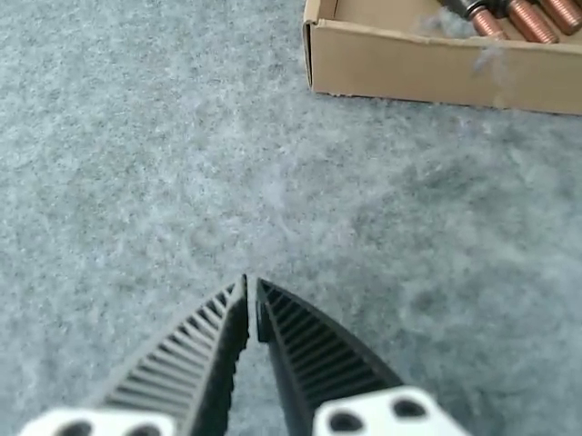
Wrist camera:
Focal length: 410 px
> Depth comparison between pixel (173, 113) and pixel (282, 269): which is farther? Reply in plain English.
Pixel (173, 113) is further away.
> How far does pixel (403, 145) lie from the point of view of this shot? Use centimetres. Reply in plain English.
Approximately 18.0 centimetres.
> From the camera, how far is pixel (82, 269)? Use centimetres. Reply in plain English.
Depth: 18.0 centimetres.
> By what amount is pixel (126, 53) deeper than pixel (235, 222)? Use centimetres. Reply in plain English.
Approximately 5.0 centimetres.
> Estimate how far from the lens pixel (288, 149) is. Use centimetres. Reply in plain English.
18.8 centimetres or so.
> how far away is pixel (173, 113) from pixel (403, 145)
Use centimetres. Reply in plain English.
approx 11.3 centimetres
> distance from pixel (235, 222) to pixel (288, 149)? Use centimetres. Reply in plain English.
Looks like 4.2 centimetres.
